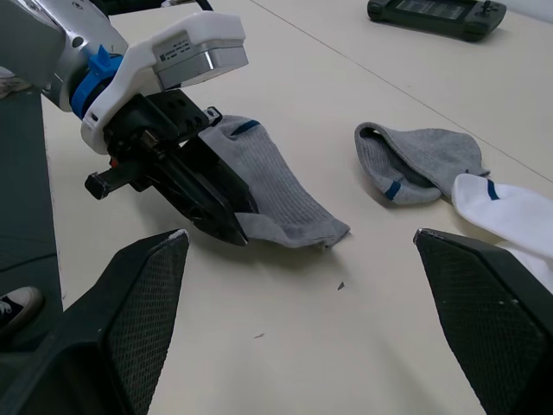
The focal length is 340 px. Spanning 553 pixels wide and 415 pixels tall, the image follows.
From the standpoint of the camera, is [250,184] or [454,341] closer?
[454,341]

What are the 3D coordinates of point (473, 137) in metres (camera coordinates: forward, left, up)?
(0.336, -0.196, 0.070)

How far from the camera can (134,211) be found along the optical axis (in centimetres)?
26.1

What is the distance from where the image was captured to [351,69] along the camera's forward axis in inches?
17.42

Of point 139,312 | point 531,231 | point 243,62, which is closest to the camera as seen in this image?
point 139,312

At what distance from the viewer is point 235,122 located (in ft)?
1.104

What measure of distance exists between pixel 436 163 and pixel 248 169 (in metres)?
0.163

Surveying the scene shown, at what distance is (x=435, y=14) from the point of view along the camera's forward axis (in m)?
0.525

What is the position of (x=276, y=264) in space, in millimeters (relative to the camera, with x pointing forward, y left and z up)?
(229, 1, -39)

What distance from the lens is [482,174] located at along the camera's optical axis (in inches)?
11.48

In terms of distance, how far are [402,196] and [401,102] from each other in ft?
0.544

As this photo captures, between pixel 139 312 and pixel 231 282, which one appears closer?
pixel 139 312

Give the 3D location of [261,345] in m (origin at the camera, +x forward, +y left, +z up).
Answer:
(0.191, 0.009, -0.079)

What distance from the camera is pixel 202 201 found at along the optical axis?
208 mm

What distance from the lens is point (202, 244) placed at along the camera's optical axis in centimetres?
23.8

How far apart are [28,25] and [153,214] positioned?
139 millimetres

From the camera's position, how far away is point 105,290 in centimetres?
6.4

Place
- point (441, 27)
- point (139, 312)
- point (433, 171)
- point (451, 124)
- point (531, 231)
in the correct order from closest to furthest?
point (139, 312)
point (531, 231)
point (433, 171)
point (451, 124)
point (441, 27)

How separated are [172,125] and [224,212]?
0.199ft

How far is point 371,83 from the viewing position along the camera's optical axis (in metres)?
0.416

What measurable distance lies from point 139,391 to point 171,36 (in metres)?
0.160

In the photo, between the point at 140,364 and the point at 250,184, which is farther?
the point at 250,184

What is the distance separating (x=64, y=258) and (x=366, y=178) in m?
0.241
